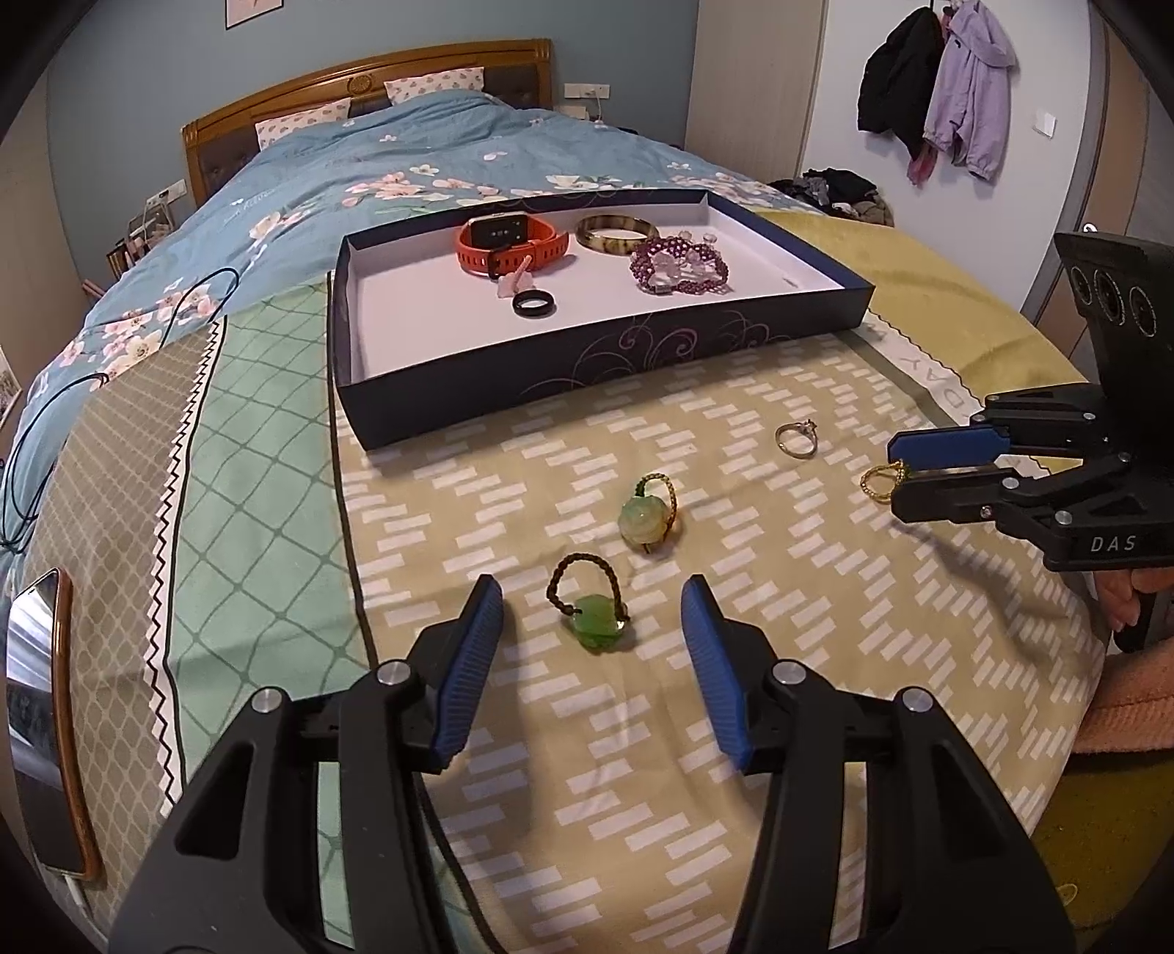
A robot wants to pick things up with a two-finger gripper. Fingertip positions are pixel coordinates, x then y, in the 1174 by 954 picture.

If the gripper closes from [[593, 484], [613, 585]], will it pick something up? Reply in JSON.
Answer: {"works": false, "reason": "slips"}

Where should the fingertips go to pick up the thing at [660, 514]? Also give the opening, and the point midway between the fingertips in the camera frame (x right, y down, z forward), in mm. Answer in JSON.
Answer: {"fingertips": [[636, 481], [663, 578]], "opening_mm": 38, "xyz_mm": [18, 17, 144]}

